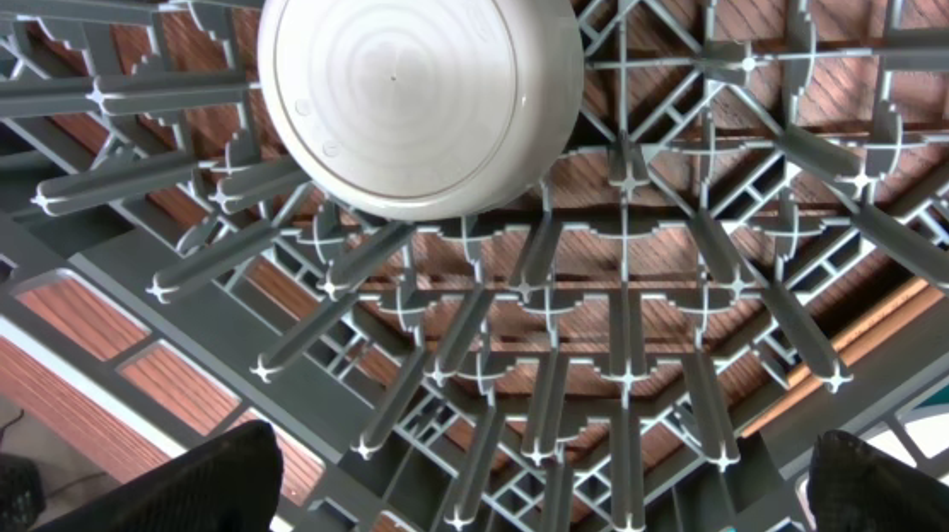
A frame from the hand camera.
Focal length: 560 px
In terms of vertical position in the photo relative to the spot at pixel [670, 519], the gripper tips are further up.
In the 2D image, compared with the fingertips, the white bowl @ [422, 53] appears higher.
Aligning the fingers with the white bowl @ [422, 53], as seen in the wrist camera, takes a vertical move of 5.3 centimeters up.
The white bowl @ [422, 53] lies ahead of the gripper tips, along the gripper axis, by 11.3 centimeters.
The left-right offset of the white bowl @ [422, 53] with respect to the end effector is 3.9 centimeters to the left.
